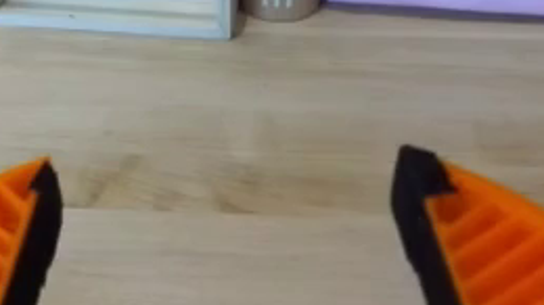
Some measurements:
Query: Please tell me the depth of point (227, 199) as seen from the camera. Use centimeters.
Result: Its depth is about 41.9 centimeters.
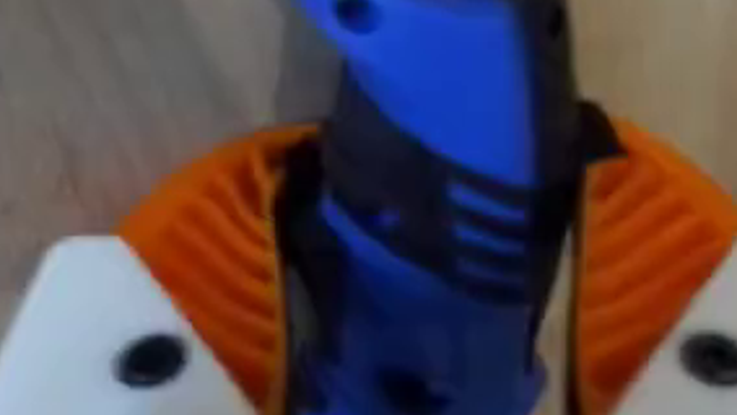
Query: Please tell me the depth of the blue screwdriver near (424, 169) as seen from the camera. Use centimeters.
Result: Its depth is about 16.5 centimeters.
